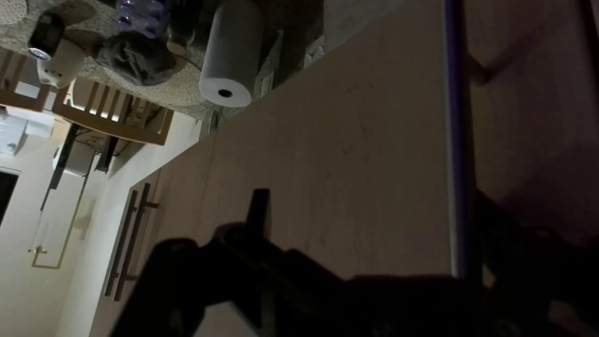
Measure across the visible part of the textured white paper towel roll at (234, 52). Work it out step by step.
Actual span ≈ 14.8 cm
Endpoints: (207, 47), (258, 57)
Span in the image = √((258 − 207)² + (57 − 47)²) = 52 px
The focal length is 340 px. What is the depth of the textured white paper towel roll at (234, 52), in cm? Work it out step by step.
Depth = focal length × actual span / span in the image = 340 × 14.8 / 52 = 96.8 cm
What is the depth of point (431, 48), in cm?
21.6
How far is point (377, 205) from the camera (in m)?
0.214
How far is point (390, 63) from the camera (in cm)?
24.2
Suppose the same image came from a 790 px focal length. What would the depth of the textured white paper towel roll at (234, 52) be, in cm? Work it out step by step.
Depth = focal length × actual span / span in the image = 790 × 14.8 / 52 = 224.8 cm
